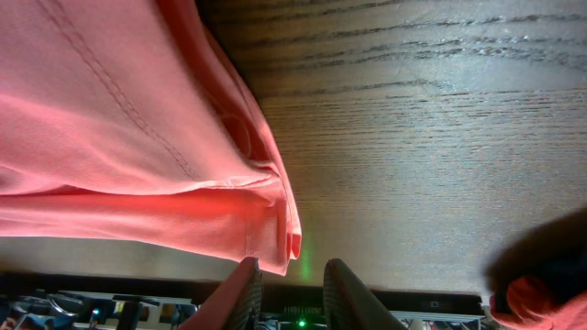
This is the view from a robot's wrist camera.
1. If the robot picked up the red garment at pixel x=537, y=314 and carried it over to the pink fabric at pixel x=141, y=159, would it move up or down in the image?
up
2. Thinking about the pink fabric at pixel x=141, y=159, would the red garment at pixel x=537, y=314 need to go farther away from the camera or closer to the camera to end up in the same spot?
closer
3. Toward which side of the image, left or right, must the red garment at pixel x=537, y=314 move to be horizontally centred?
left
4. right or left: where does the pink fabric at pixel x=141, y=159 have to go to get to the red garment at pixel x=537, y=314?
right
